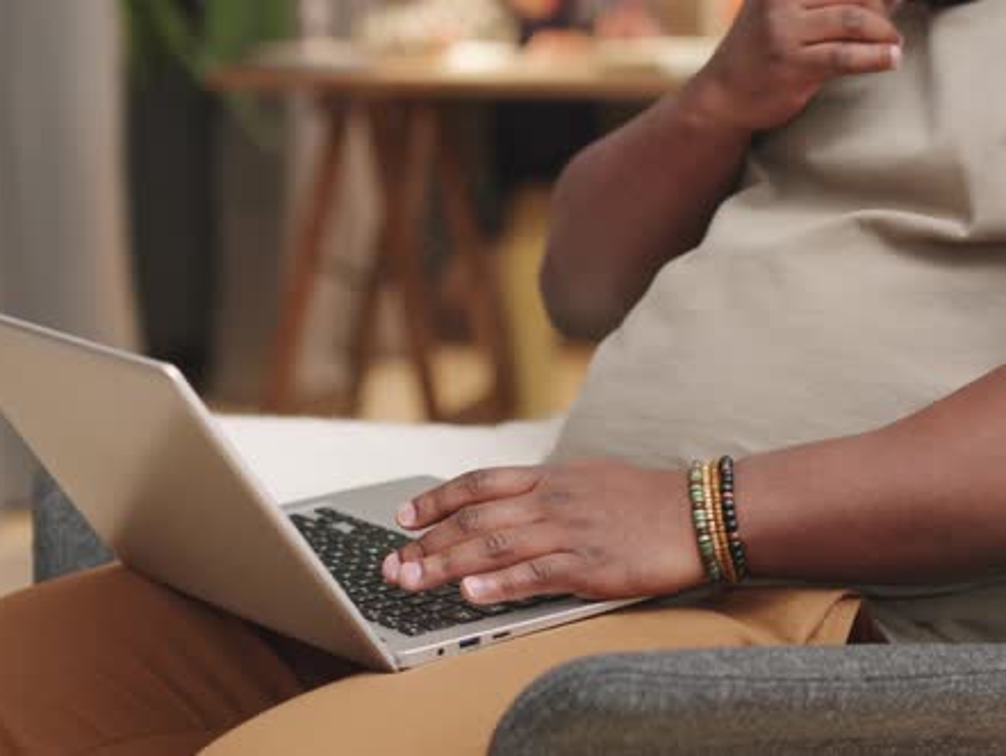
the laptop keyboard at [369, 584] z-depth (m) = 1.98
point [337, 445] depth from viewpoint (m) = 2.52
depth reading for point [178, 604] (m) = 2.12
